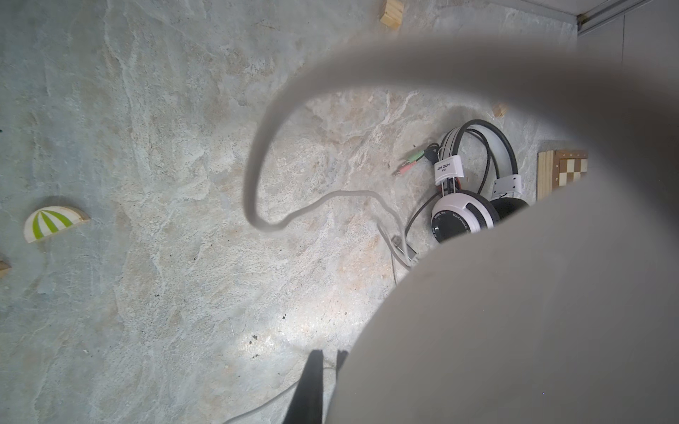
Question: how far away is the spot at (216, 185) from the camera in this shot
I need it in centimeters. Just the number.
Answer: 30.7

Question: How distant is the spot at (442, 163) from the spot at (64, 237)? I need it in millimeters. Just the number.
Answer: 504

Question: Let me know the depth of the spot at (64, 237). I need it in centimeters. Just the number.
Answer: 26.0

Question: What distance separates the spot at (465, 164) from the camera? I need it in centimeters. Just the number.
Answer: 44.9

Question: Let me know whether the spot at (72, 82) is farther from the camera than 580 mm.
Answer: no

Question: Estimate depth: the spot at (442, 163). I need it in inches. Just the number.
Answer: 15.2

